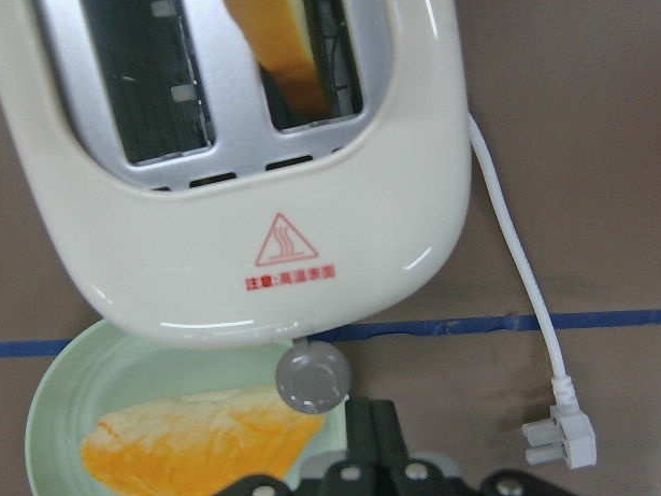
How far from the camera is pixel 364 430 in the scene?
13.5cm

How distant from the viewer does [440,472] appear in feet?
0.375

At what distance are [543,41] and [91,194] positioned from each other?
254 mm

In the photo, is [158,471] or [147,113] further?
[158,471]

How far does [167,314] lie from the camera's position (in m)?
0.144

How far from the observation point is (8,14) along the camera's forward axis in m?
0.129

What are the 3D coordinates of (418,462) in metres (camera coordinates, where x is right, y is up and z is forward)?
(0.021, -0.050, 0.116)

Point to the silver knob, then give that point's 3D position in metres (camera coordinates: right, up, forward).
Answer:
[311, 381], at (-0.006, -0.043, 0.161)

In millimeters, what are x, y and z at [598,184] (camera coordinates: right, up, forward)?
(158, 37, 290)

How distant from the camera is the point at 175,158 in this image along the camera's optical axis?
0.467 ft

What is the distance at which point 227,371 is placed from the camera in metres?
0.301

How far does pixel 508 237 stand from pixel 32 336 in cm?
29.3

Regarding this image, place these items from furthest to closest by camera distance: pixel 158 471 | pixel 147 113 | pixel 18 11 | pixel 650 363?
1. pixel 650 363
2. pixel 158 471
3. pixel 147 113
4. pixel 18 11

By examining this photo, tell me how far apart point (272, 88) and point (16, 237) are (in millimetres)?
231

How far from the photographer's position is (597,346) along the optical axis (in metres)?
0.306

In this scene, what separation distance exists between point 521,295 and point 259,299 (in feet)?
0.687

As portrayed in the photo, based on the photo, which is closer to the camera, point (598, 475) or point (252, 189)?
point (252, 189)

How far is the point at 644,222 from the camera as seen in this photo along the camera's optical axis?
0.963 ft
